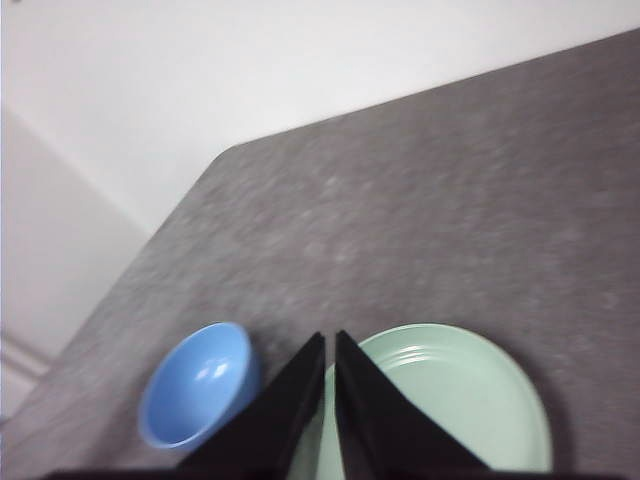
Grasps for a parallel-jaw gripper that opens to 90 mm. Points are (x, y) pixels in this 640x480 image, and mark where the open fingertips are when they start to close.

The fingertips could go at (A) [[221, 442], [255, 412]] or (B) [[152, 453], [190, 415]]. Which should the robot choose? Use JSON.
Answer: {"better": "B", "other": "too_narrow"}

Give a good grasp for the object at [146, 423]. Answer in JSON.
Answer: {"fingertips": [[203, 440], [211, 463]]}

